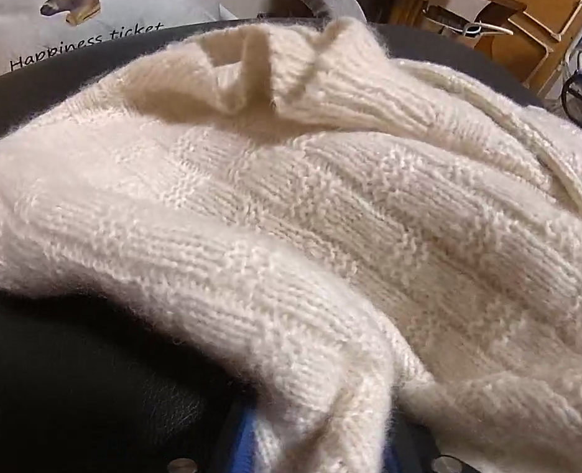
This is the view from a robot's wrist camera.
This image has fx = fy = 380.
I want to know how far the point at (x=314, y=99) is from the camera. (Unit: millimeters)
133 mm.
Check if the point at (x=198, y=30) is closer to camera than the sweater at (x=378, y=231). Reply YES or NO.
NO.
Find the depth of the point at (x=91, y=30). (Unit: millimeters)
520 mm.
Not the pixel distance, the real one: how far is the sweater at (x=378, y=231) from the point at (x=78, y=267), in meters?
0.093 m.
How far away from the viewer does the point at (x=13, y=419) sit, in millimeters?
104 mm.
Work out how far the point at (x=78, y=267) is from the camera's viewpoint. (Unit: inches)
4.1 in.
